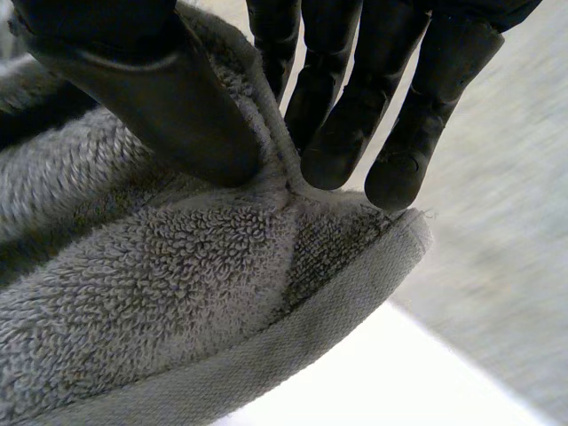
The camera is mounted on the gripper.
Please tell me the depth of the spot at pixel [500, 128] as seen from the camera. Answer: Close to 524 mm.
How far is the spot at pixel [477, 304] from where the picture was taken? Answer: Roughly 554 mm from the viewpoint.
What distance is the spot at pixel [476, 133] from the camera at? Answer: 539 mm or so.
How far is the spot at pixel [476, 133] from the spot at pixel [524, 188]? Answer: The distance is about 108 mm.
Can you tell if the spot at pixel [524, 188] is more than 300 mm away from the camera? (Y/N) Answer: Y.
